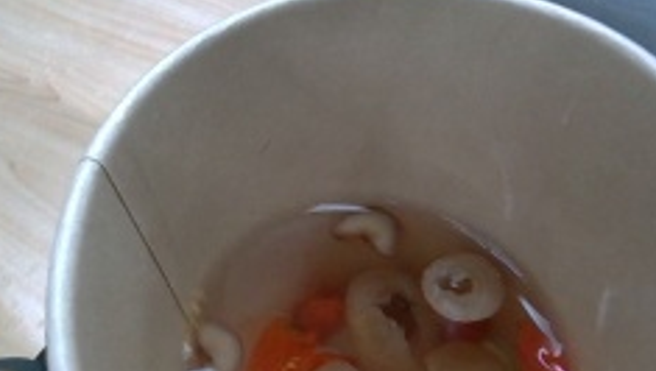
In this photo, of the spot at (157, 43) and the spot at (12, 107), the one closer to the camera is the spot at (12, 107).
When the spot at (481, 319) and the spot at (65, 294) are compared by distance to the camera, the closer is the spot at (65, 294).
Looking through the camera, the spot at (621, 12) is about 160.7 cm away.
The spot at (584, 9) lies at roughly 159.7 cm from the camera.
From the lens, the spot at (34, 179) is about 29.8 cm away.
